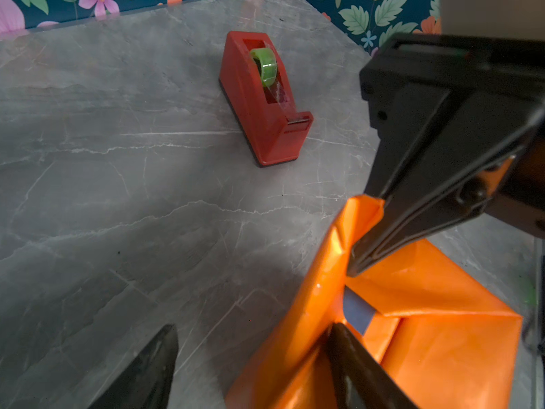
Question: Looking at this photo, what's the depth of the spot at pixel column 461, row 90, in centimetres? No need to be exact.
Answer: 10

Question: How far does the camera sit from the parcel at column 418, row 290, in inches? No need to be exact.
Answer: 5

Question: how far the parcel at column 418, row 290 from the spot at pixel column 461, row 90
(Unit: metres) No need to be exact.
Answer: 0.09

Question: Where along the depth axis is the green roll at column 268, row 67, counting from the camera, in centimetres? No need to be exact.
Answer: 27

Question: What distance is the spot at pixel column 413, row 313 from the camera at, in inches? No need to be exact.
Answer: 4

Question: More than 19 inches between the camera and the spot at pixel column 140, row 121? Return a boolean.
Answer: false

